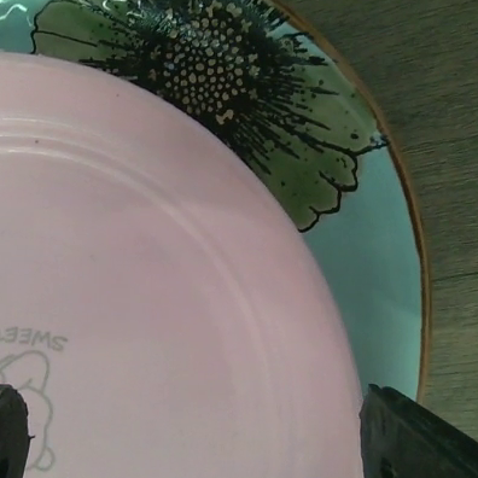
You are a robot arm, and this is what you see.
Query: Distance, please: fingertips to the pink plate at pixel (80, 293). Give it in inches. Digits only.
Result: 2.1
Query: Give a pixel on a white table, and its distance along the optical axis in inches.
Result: Not found.
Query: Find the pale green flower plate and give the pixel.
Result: (213, 52)
